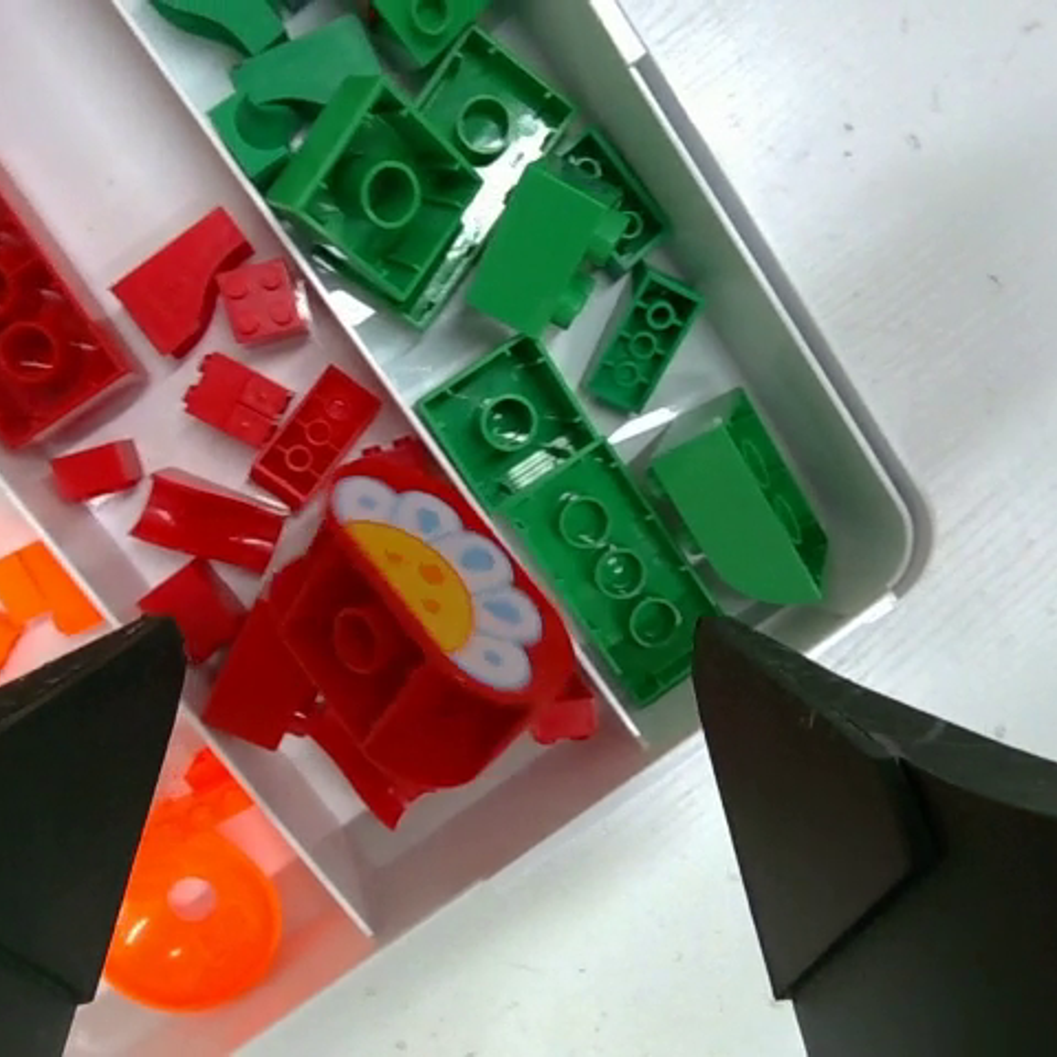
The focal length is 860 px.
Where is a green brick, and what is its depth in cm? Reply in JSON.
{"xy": [729, 485], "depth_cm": 19.3}
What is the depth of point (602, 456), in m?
0.21
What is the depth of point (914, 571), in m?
0.20
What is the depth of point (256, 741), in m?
0.20
